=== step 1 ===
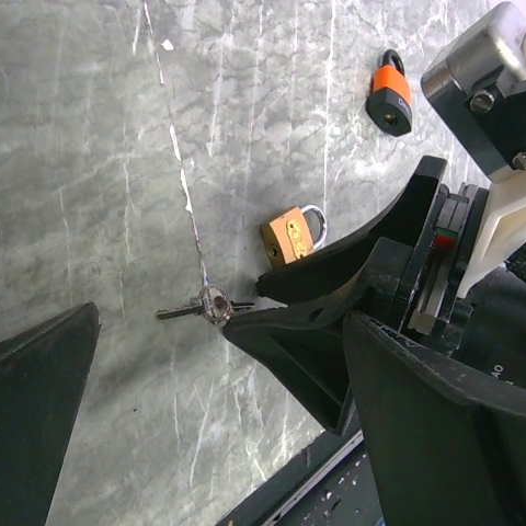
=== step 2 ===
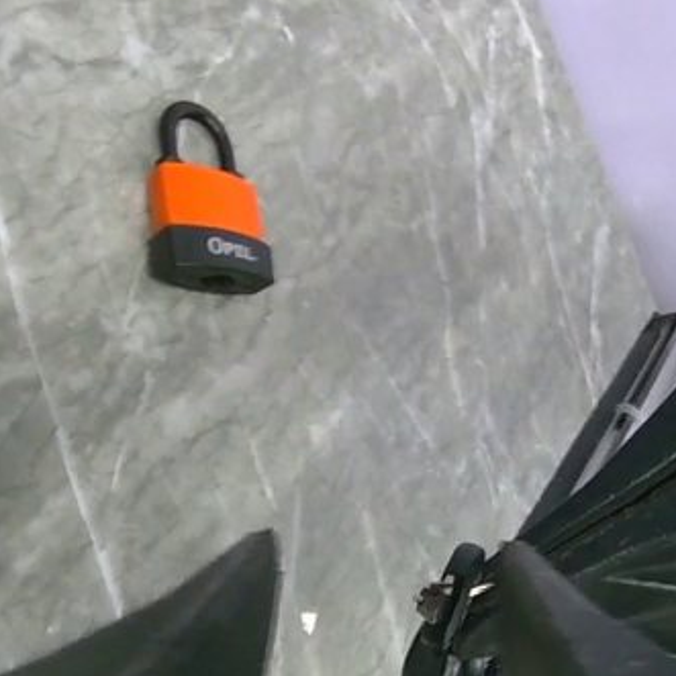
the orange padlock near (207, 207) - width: 4cm
